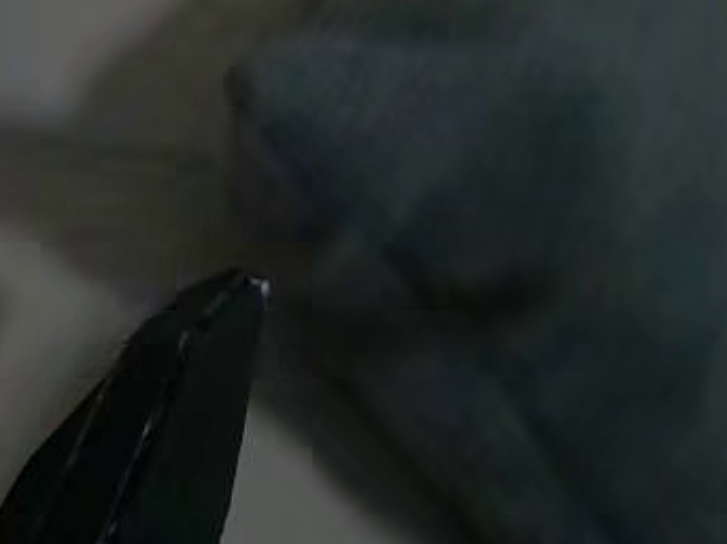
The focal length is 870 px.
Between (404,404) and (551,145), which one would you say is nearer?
(551,145)

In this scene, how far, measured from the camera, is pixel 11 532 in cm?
7.5

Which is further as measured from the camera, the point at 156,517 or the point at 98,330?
the point at 98,330

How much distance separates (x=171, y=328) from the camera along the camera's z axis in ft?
0.310

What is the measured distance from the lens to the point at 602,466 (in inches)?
6.49

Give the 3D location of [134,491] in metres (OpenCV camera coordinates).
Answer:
(-0.019, 0.018, 0.077)

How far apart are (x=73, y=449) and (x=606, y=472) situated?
0.113 metres

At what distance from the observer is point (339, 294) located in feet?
0.512

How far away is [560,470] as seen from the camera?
16.7 centimetres

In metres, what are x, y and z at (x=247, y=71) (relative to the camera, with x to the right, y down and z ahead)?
(-0.017, -0.030, 0.134)

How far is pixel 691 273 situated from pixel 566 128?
36 millimetres

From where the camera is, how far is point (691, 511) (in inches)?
6.58

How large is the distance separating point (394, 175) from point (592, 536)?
0.090 meters

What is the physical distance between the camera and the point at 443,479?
0.192m

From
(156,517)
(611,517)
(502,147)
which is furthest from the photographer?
(611,517)

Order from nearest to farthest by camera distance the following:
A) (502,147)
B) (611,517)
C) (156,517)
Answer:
(156,517) → (502,147) → (611,517)

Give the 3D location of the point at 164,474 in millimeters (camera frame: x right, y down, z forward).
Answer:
(-18, 18, 84)

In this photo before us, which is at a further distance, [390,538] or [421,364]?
[390,538]

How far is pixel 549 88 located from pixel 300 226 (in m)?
0.047

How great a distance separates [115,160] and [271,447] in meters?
0.066

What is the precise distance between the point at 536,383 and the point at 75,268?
8.7cm

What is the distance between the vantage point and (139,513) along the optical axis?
0.256 feet

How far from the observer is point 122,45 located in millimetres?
188
